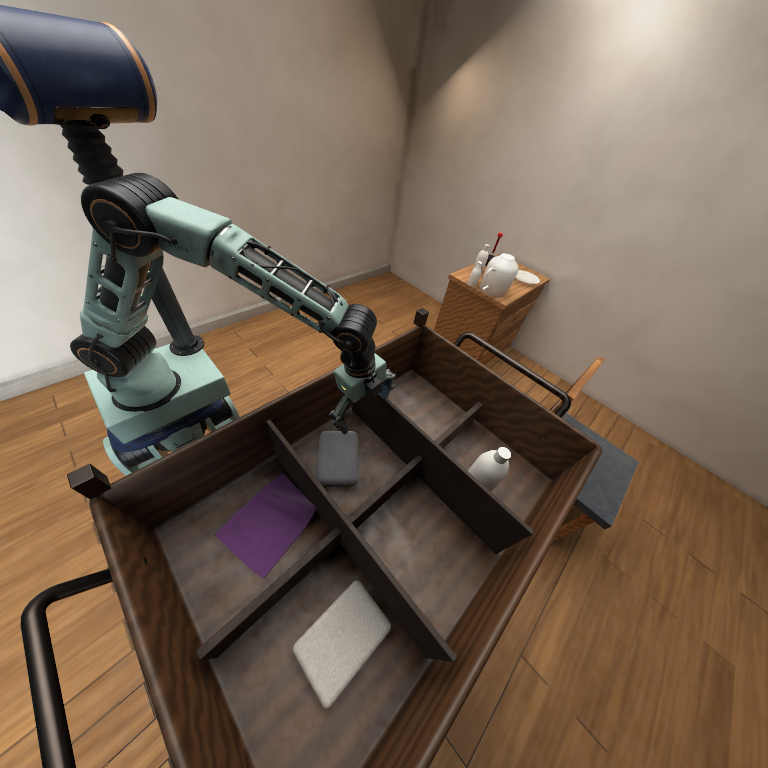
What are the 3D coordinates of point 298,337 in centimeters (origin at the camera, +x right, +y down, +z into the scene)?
(-77.3, -42.0, 259.0)

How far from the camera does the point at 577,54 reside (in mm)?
1731

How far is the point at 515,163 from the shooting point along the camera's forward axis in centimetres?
219.8

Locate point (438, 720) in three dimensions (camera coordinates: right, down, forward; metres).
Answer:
(0.070, 0.432, 0.368)

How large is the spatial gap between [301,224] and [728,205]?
282.7 centimetres

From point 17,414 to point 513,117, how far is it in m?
3.863

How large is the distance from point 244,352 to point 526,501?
90.41 inches

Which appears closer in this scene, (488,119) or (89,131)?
(89,131)

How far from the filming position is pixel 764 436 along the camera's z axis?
6.182 ft

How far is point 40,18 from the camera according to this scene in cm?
38.2

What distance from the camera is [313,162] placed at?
2.286 m

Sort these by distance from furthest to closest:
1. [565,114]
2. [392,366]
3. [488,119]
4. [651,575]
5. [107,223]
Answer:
[488,119], [565,114], [651,575], [392,366], [107,223]

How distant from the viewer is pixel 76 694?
108.0 centimetres

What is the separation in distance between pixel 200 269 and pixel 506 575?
2631mm

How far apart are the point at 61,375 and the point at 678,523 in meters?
4.225

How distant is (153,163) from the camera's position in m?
1.681

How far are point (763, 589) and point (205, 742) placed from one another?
9.324ft

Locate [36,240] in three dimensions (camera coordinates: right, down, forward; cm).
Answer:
(-188.4, -77.8, 155.3)

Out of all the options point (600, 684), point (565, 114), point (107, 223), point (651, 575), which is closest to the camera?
point (107, 223)

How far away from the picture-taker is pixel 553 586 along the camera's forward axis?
60.15 inches

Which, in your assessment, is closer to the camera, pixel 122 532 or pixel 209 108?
pixel 122 532

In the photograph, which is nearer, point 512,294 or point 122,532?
point 122,532

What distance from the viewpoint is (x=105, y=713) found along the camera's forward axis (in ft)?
3.476
